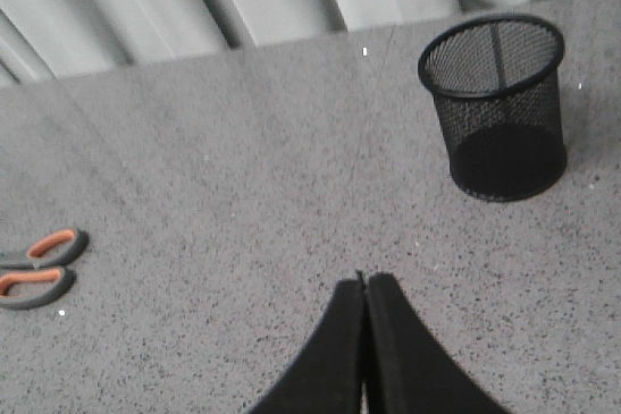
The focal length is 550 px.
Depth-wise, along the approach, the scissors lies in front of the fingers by 310mm.
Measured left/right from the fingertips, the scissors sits 260mm left.
